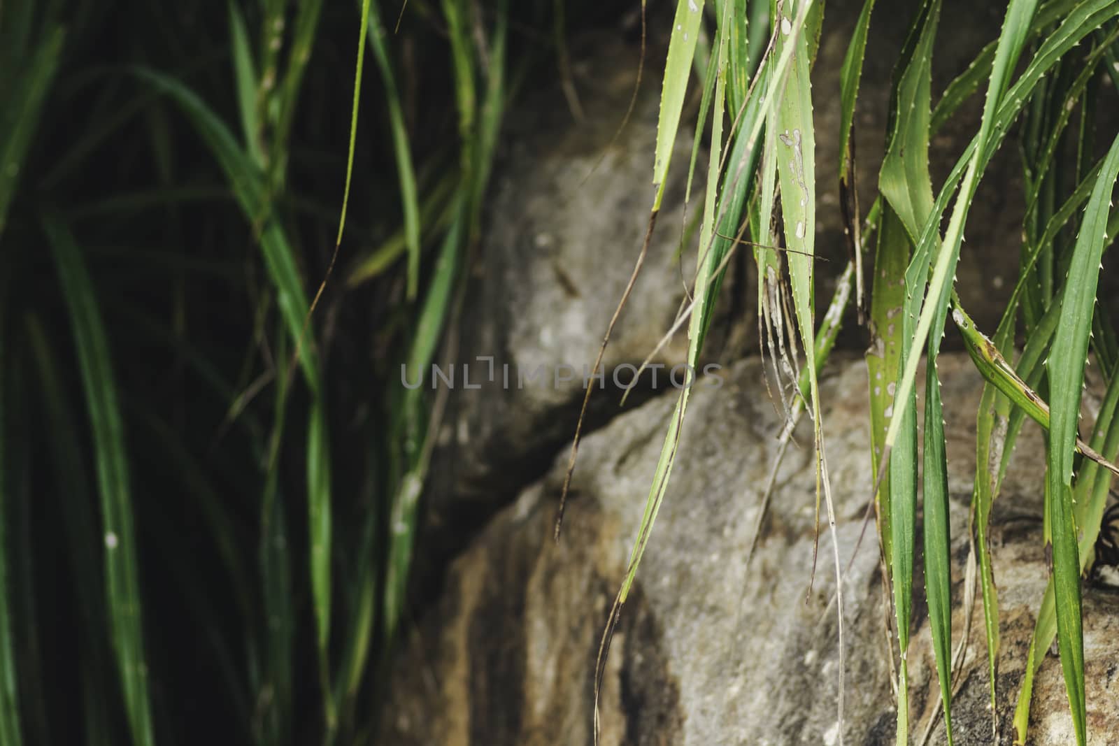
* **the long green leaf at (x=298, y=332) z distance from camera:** 114.1 cm
